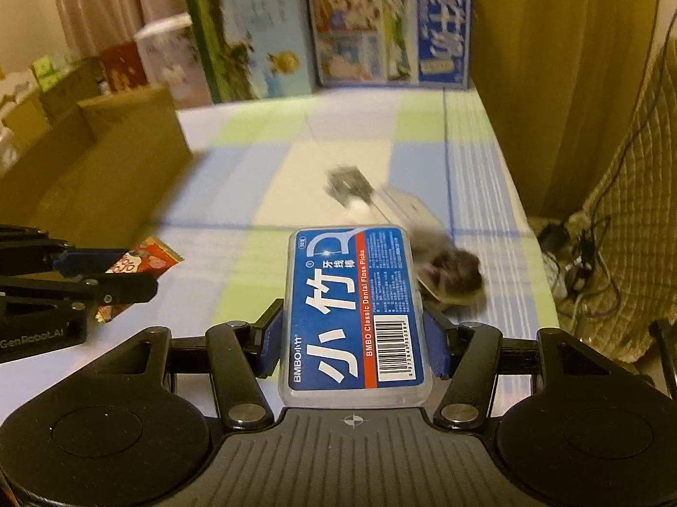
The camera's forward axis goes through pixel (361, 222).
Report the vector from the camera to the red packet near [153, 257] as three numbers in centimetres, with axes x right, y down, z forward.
(-12.8, 2.3, 20.7)
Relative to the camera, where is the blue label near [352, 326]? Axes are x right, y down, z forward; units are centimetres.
(0.0, 3.5, 11.6)
